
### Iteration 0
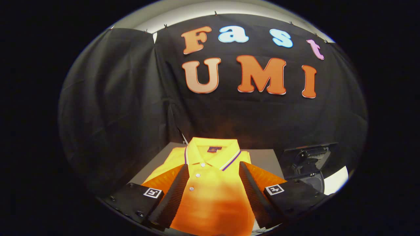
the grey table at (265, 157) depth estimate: 312 millimeters
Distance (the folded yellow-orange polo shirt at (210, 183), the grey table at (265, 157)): 221 millimeters
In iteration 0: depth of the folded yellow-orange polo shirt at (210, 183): 200 millimeters
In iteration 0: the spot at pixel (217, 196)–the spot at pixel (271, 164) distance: 208 millimeters

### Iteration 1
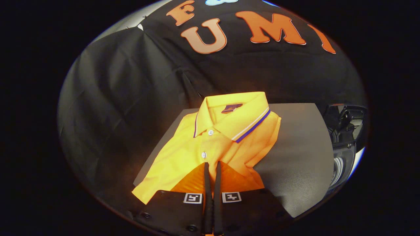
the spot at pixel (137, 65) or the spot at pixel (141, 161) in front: the spot at pixel (137, 65)
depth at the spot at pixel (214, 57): 618 millimeters
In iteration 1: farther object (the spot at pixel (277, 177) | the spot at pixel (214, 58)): the spot at pixel (214, 58)
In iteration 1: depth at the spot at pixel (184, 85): 827 millimeters

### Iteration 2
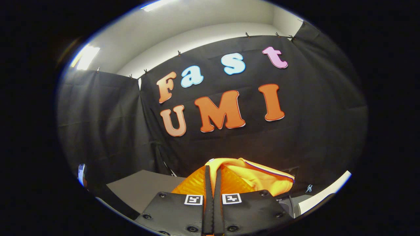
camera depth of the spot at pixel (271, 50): 710 millimeters
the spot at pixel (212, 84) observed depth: 873 millimeters
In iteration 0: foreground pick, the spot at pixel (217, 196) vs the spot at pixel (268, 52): the spot at pixel (217, 196)
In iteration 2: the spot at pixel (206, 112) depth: 880 millimeters
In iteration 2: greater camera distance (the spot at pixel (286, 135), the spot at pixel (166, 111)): the spot at pixel (166, 111)
